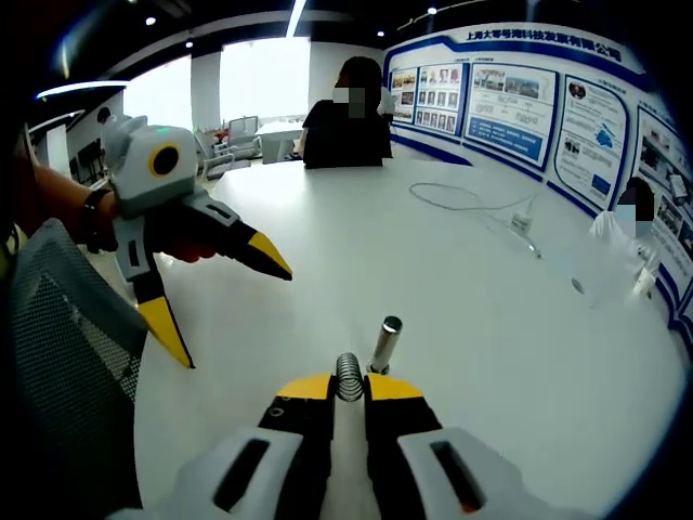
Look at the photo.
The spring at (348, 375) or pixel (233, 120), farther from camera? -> pixel (233, 120)
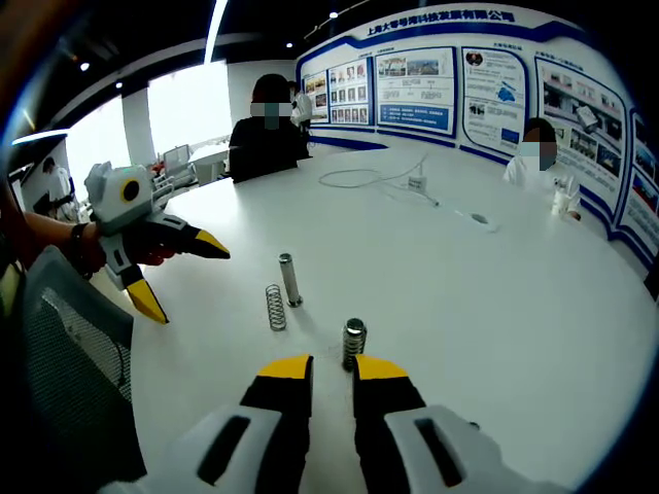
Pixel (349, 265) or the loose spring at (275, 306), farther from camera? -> pixel (349, 265)
